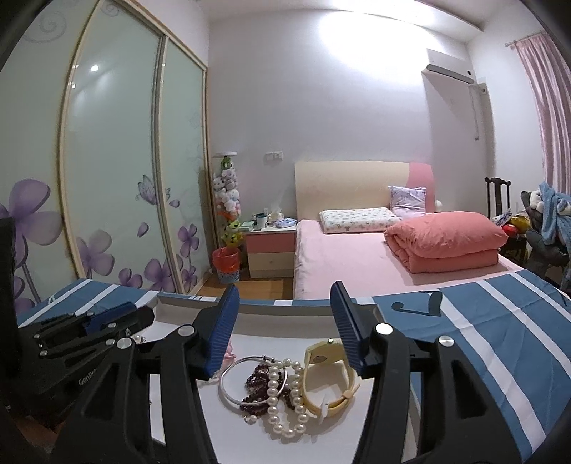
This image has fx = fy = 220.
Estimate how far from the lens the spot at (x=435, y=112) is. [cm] 178 cm.
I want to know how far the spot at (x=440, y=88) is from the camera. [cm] 169 cm.
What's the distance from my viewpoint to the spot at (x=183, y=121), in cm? 158 cm.
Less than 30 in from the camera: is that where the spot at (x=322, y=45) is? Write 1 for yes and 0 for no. 0
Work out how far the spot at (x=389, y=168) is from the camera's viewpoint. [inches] 77 in.
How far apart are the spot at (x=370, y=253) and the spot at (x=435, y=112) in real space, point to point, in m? 1.97 m.
